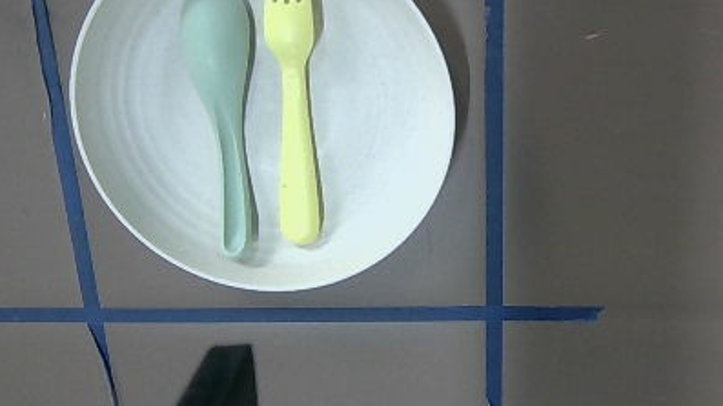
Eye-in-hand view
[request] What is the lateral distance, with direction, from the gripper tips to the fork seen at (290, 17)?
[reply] 9.7 centimetres left
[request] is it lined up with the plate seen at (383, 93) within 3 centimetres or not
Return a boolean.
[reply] False
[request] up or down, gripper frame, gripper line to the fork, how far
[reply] 5.1 centimetres up
